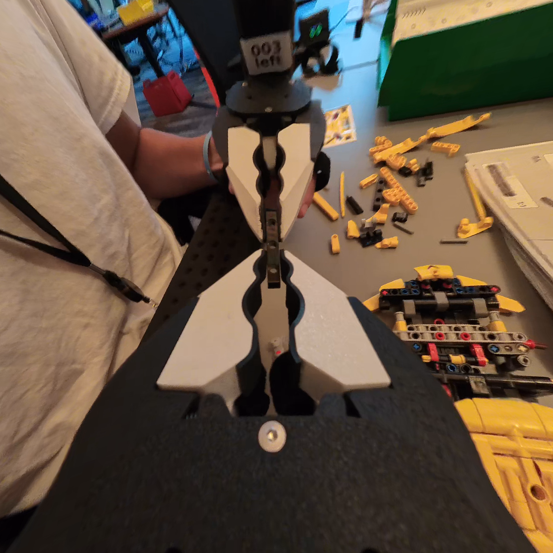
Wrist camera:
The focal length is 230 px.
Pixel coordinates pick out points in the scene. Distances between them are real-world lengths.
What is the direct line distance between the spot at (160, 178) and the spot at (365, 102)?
about 0.388 metres
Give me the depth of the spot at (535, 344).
about 0.165 metres
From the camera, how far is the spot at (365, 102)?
about 0.425 metres
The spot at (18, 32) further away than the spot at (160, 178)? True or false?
false
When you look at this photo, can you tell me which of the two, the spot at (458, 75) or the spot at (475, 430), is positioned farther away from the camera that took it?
the spot at (458, 75)
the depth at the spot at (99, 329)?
about 0.245 metres
